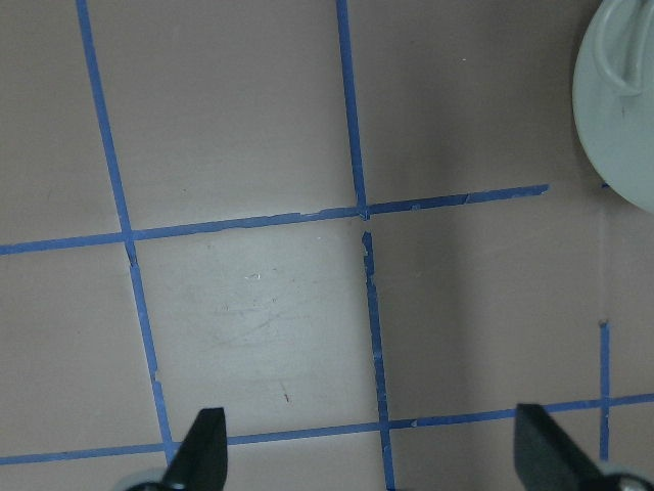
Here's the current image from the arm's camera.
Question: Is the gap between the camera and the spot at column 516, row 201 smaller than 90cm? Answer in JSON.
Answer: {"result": true}

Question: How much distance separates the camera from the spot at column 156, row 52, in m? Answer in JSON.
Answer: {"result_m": 0.44}

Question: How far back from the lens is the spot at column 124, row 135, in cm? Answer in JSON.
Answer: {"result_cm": 46}

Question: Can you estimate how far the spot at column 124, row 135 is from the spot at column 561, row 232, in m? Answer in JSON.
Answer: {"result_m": 0.44}

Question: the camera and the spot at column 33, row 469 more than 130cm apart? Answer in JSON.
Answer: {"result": false}

